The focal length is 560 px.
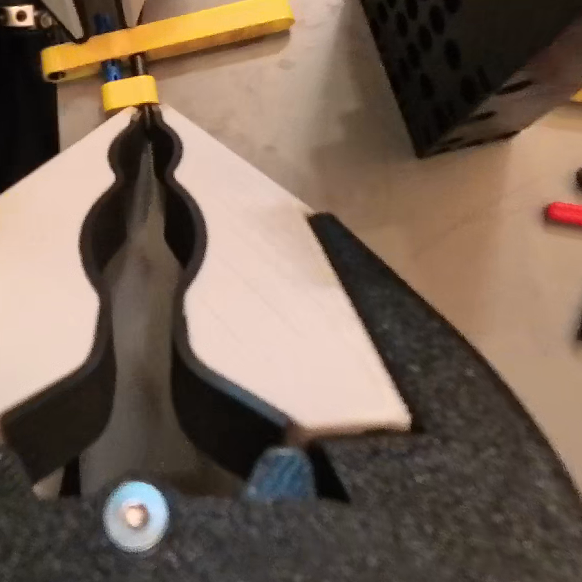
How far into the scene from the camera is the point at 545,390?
14.9 cm

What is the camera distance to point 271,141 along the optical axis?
14.6cm

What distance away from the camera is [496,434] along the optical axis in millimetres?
76

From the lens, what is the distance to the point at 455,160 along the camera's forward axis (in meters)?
0.150

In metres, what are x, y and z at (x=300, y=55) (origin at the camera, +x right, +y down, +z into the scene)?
(0.003, -0.065, 0.148)

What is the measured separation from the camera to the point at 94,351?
7.2 centimetres

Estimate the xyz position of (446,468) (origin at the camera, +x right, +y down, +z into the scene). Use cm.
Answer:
(1.5, 1.8, 7.2)

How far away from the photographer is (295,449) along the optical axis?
0.235ft

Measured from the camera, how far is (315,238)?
3.75 inches

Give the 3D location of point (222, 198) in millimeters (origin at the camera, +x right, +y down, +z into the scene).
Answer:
(-13, -17, 100)

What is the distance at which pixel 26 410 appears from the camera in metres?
0.064

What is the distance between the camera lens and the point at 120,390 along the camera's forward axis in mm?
140
